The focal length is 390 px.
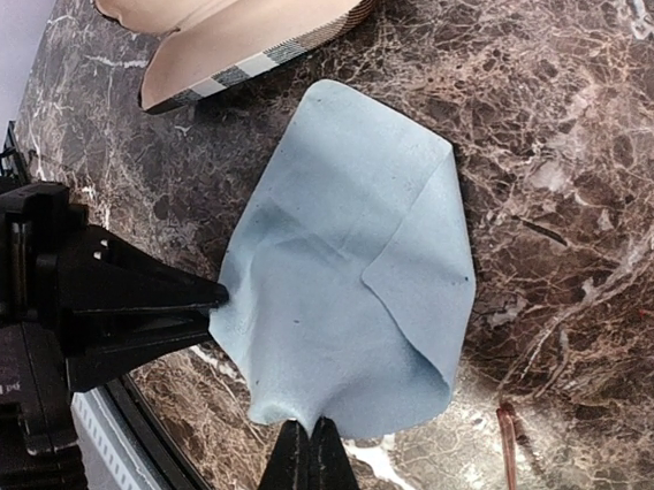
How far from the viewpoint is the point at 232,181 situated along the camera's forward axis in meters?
0.20

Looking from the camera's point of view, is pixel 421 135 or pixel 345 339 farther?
pixel 421 135

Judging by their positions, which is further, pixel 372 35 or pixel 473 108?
pixel 372 35

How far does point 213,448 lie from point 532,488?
175 millimetres

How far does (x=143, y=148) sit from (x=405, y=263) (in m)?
0.20

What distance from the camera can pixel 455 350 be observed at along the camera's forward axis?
0.13m

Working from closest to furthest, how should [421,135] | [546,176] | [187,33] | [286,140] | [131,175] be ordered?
[546,176] < [421,135] < [286,140] < [187,33] < [131,175]

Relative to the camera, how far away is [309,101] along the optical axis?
168 millimetres

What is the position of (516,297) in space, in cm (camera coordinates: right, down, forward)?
(6.6, 1.8, 12.6)

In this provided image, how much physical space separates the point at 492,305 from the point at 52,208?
7.22 inches

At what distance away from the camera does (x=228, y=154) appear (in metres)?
0.20

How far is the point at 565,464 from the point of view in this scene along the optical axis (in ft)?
0.37

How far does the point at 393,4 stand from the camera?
14.9 centimetres

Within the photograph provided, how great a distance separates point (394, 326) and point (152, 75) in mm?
201

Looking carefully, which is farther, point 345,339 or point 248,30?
point 248,30

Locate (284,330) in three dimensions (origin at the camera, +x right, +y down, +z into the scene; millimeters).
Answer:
(-13, 27, 121)

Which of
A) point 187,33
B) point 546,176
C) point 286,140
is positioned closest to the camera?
point 546,176

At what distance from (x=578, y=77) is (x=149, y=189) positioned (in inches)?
9.61

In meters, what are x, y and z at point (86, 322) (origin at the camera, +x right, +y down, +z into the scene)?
(-0.103, 0.034, 0.146)

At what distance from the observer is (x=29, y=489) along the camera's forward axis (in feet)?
0.20

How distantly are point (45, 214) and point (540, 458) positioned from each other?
0.22 meters

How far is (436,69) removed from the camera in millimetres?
140

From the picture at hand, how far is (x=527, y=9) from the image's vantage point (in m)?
0.12
